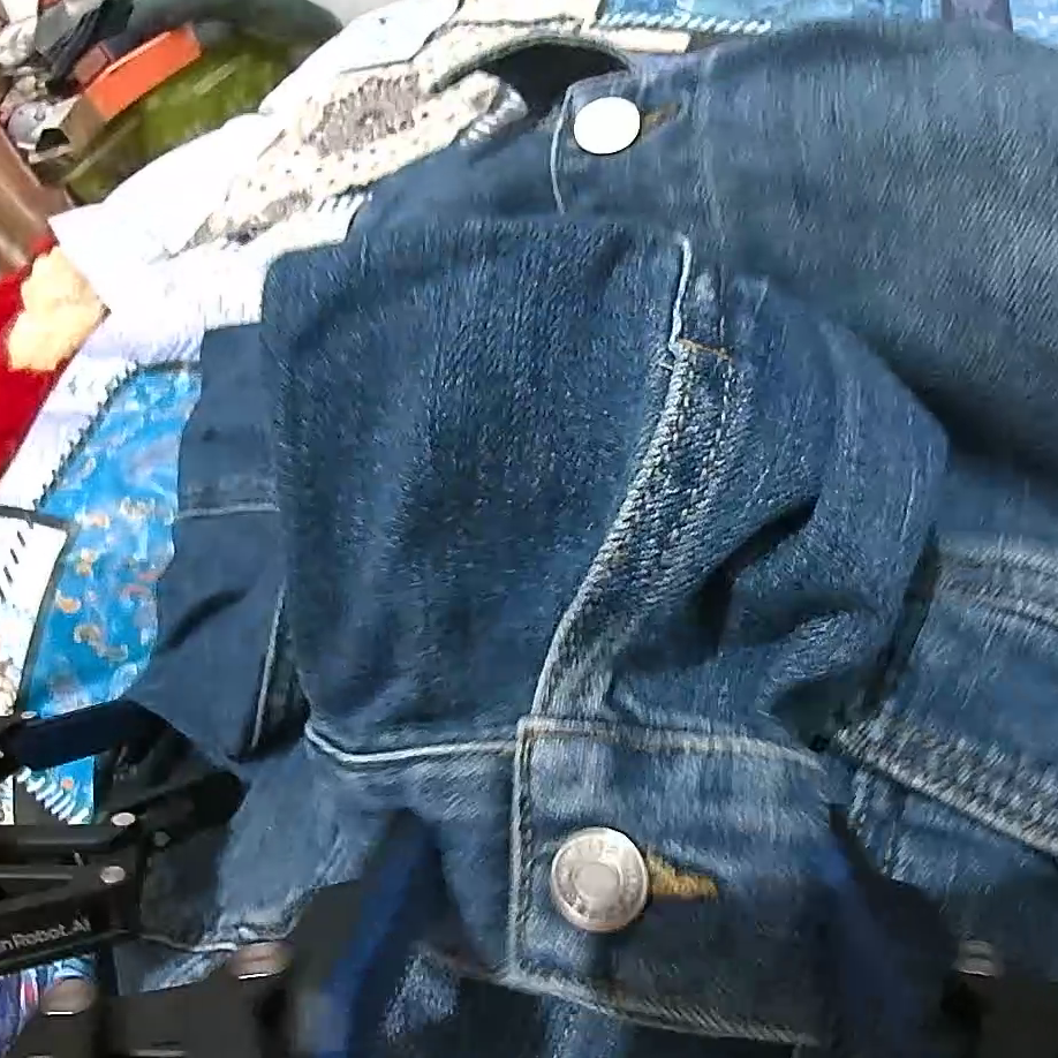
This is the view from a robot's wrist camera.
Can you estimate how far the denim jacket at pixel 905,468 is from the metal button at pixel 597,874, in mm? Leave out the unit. 83
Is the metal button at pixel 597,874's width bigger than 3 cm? no
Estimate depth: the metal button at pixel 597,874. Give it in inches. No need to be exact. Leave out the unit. 4
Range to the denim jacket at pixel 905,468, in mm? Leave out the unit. 109
